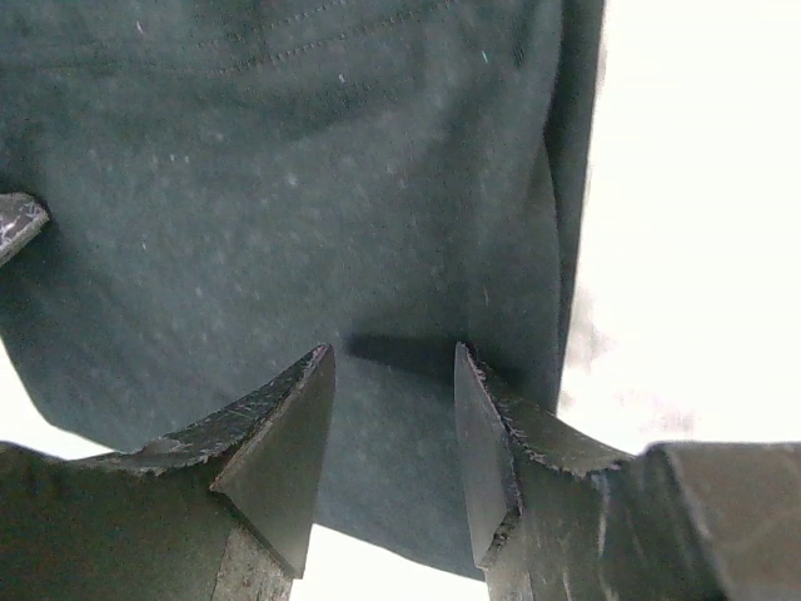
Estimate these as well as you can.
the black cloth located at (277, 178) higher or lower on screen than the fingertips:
higher
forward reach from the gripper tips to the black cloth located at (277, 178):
4.1 centimeters
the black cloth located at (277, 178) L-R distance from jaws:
left by 3.5 centimeters
